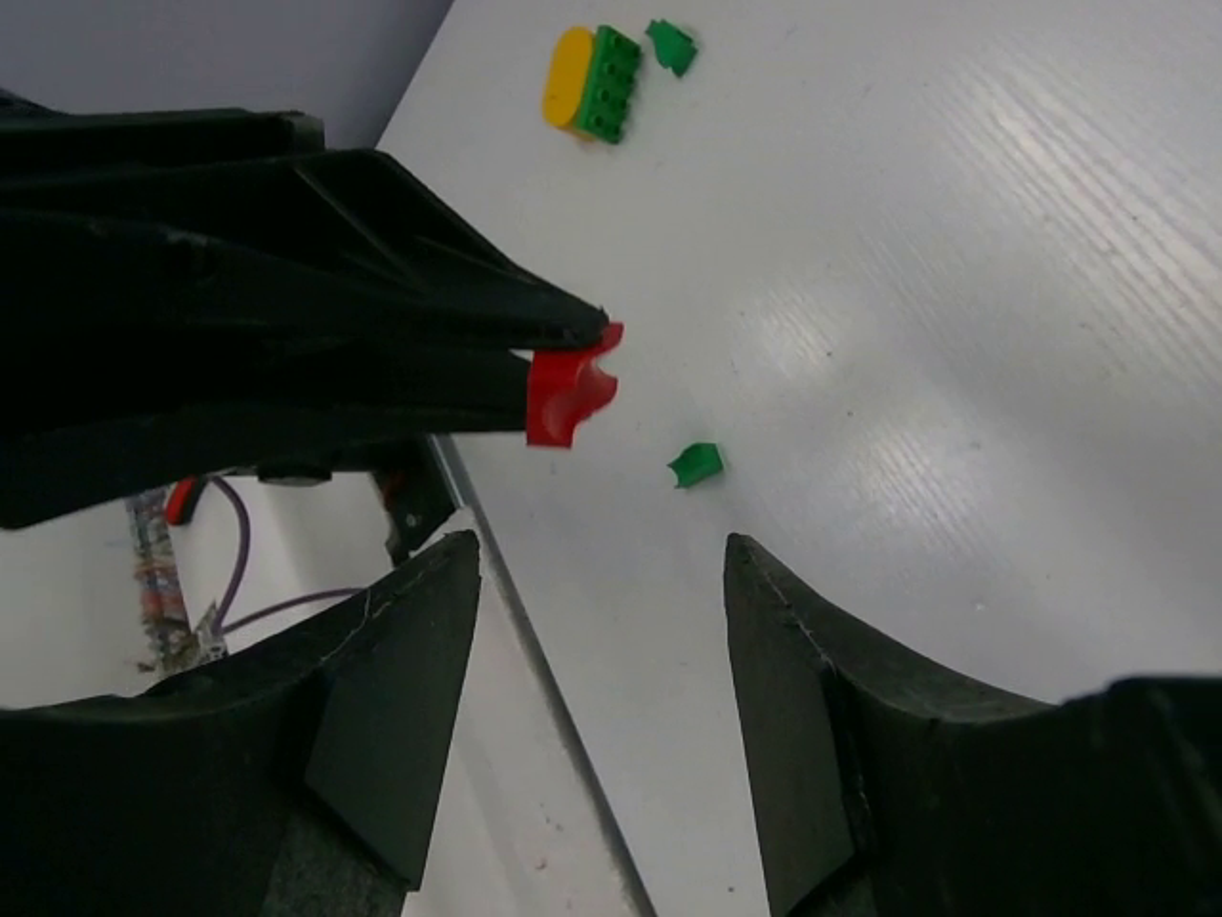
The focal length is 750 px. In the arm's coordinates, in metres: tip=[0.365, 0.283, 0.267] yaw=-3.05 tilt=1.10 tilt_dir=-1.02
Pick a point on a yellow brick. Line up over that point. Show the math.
Yellow brick: pixel (566, 77)
Where the gripper would land: (990, 518)
Offset right in the picture ≈ -0.238 m
Offset up in the picture ≈ 0.280 m
Picture right, in the arm's axes = (cos(yaw), sin(yaw)) = (cos(-3.05), sin(-3.05)) = (-0.996, -0.091)
Picture up, in the arm's axes = (-sin(yaw), cos(yaw)) = (0.091, -0.996)
Move = offset right × picture right + offset up × picture up = -0.238 × (-0.996, -0.091) + 0.280 × (0.091, -0.996) = (0.263, -0.257) m
New position = tip + move = (0.365, 0.283) + (0.263, -0.257) = (0.628, 0.026) m
Length of the move = √(0.263² + (-0.257)²) = 0.368 m
Lined up before moving (within 0.02 m)? 0.368 ≥ 0.02, so no
